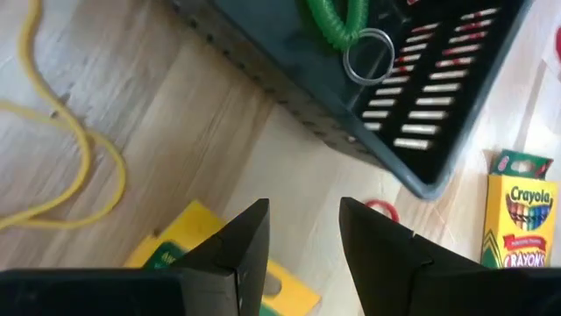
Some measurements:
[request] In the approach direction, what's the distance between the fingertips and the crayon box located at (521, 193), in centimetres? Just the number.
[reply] 7.8
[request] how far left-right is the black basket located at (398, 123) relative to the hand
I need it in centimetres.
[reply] 3.7 to the right
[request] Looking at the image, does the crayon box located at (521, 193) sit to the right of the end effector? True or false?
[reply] True
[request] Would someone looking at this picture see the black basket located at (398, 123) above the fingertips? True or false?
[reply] True
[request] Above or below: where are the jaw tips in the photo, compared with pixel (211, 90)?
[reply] Below
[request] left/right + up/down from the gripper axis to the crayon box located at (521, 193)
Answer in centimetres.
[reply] 15.4 to the right, 3.2 down
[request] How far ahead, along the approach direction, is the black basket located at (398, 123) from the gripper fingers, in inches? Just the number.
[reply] 0.7
